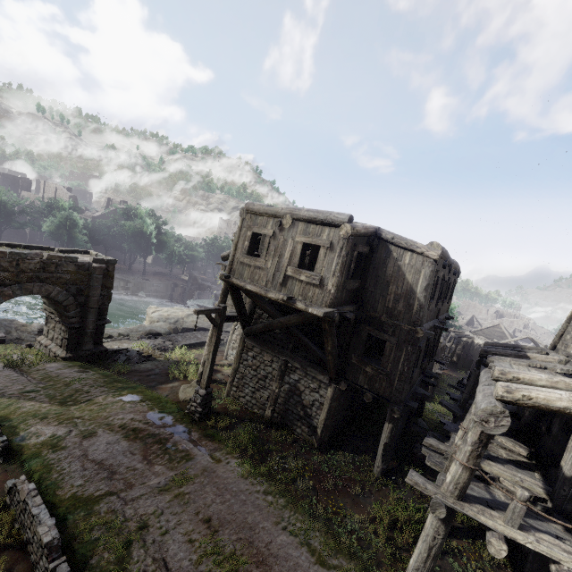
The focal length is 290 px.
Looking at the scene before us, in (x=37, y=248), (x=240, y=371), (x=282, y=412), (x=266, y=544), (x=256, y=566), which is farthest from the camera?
(x=37, y=248)

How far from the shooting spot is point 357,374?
10.7 meters

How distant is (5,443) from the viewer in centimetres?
810

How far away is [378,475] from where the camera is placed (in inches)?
395

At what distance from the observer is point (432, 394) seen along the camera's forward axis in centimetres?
2562

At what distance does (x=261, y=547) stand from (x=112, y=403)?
7980 millimetres

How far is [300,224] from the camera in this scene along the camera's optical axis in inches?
387

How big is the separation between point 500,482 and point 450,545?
234cm

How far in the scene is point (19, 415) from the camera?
981 centimetres

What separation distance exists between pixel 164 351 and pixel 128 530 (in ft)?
49.9

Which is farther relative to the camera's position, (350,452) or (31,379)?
(31,379)

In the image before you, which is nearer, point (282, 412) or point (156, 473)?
point (156, 473)

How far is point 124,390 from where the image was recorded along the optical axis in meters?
12.6

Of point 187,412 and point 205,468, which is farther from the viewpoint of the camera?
point 187,412

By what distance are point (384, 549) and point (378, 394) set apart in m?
4.20

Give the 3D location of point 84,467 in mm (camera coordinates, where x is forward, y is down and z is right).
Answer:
(7965, 5065, -5613)

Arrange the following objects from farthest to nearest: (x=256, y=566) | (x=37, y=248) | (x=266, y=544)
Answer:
1. (x=37, y=248)
2. (x=266, y=544)
3. (x=256, y=566)

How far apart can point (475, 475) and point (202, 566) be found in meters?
6.96

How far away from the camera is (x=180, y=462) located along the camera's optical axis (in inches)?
348

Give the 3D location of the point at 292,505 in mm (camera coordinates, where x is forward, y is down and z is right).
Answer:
(8164, 6263, 191)

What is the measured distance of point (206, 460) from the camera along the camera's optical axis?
357 inches

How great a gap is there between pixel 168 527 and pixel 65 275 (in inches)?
516

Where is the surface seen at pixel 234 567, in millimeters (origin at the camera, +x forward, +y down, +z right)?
(6207, 6100, -1115)
